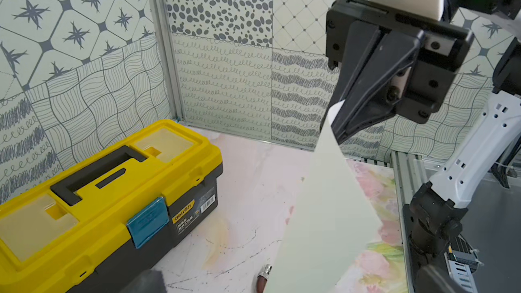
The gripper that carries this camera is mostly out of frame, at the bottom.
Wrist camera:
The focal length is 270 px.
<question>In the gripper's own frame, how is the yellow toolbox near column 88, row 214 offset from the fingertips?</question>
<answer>Left by 29.3 centimetres, then down by 19.1 centimetres, then forward by 23.9 centimetres.</answer>
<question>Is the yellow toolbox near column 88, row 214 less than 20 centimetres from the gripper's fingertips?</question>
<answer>No.</answer>
